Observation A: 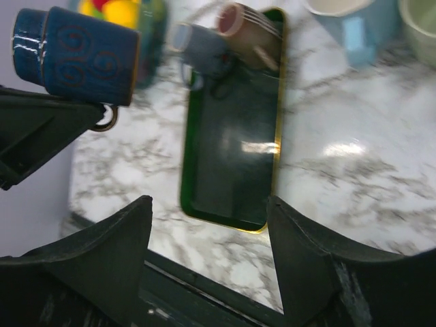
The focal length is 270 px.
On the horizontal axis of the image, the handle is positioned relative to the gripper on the right.
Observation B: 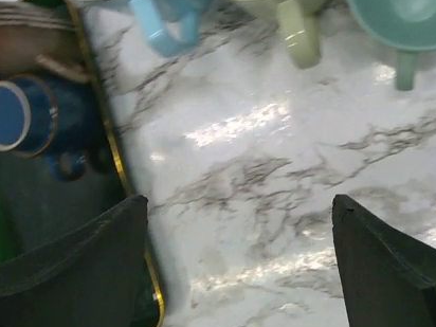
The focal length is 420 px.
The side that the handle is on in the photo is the right.
